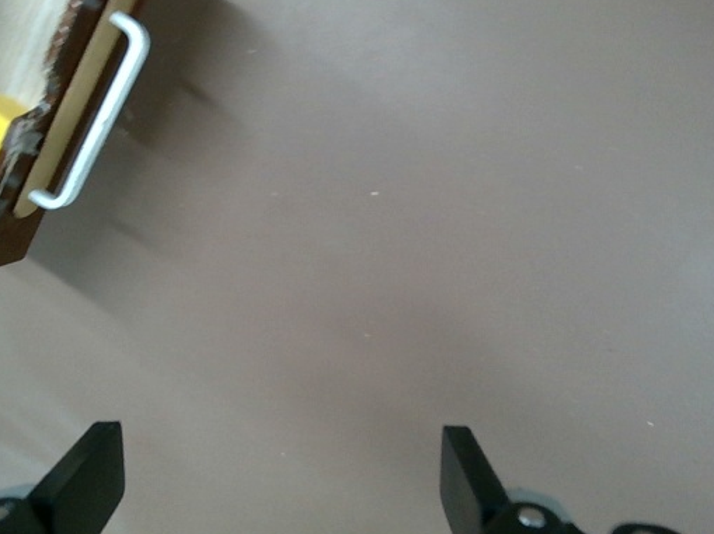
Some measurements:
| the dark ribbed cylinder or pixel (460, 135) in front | No dark ribbed cylinder in this image. |
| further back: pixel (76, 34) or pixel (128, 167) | pixel (128, 167) |
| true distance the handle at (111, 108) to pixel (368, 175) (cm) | 24 |
